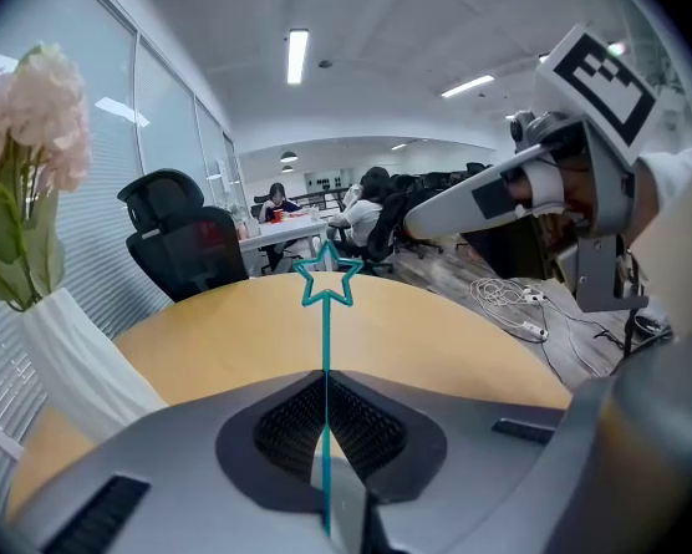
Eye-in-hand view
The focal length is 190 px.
From this vantage point, how far off is the star located at (329, 279)? Measure in feet.
about 1.7 ft
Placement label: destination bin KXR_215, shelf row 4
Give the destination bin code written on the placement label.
The destination bin code is KXR_215.
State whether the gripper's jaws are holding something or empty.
Holding a thin stick
Who's closer to the camera, the point at (430, 344) or the point at (400, 270)?
the point at (430, 344)
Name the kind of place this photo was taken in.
It was taken in an office with desks, office chairs and ceiling lights.
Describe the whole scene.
A gripper holds a teal wand with a star outline above a round wooden-coloured table, with pale pink flowers in a white vase on the left. On the right, an arm is next to a grey device carrying a black and white square marker. Behind the table are a black office chair, people seated at a white desk, and white cables and power strips on the floor.
